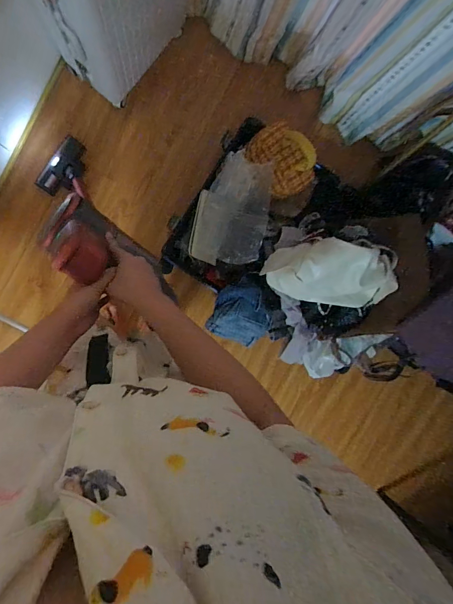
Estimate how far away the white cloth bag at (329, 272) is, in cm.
100.6
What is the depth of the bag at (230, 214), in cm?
114.9
